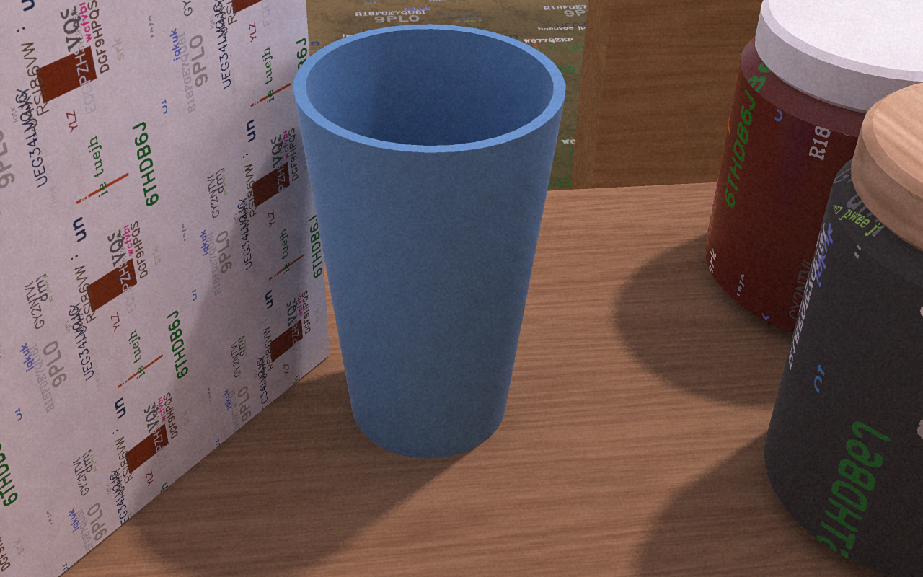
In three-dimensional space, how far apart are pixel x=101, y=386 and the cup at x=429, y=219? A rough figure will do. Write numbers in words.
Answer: Nine centimetres.
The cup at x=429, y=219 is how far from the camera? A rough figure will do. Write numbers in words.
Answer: Twenty-seven centimetres.
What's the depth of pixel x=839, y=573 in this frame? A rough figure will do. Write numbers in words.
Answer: Thirty centimetres.
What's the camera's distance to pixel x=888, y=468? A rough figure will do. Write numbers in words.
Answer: Twenty-seven centimetres.
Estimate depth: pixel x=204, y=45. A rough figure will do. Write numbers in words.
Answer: Twenty-seven centimetres.
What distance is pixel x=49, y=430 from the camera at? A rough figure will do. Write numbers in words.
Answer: Twenty-seven centimetres.
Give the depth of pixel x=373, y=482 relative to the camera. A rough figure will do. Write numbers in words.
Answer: Thirty-two centimetres.
